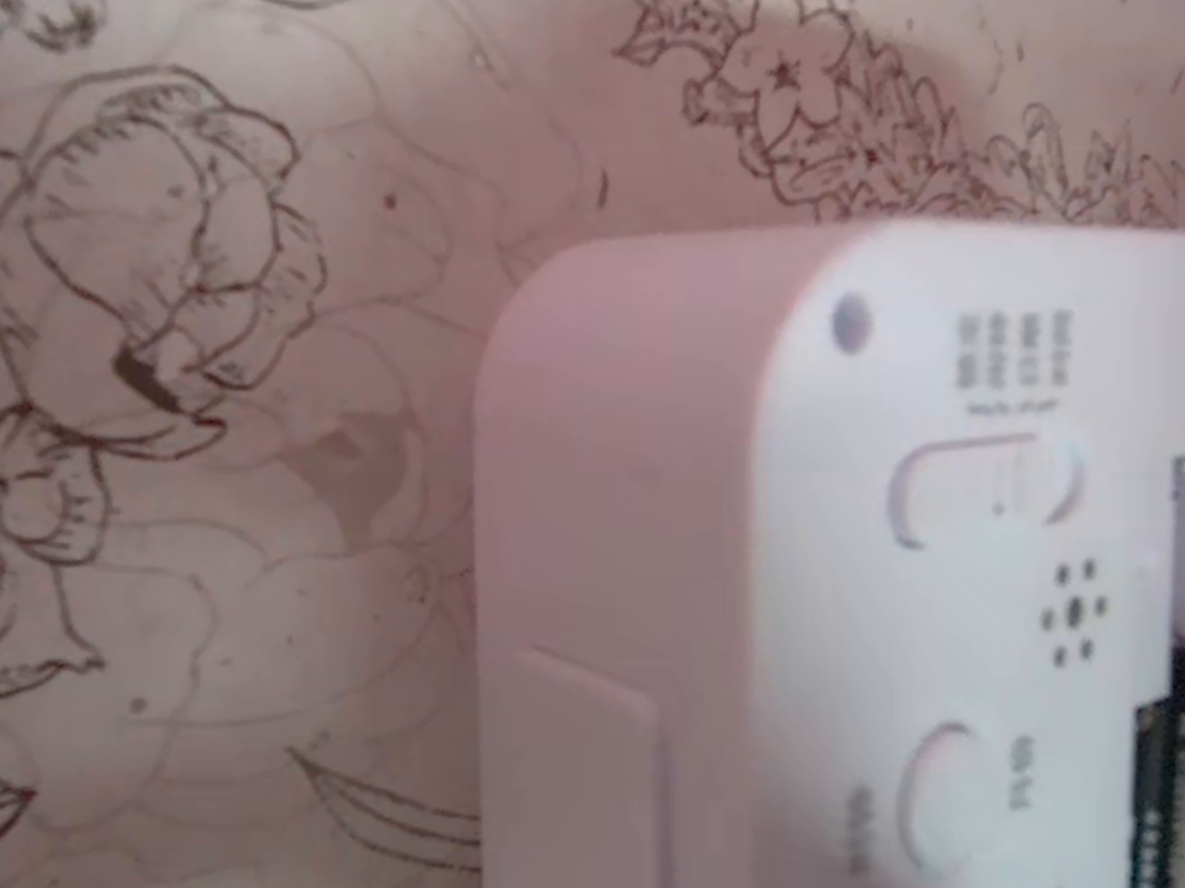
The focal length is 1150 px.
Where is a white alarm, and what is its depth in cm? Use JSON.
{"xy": [752, 818], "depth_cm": 8.6}
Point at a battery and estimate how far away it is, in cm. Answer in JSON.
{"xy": [1155, 837], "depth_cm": 12.2}
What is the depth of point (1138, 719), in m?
0.116
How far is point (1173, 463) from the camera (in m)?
0.114
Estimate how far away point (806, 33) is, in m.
0.144
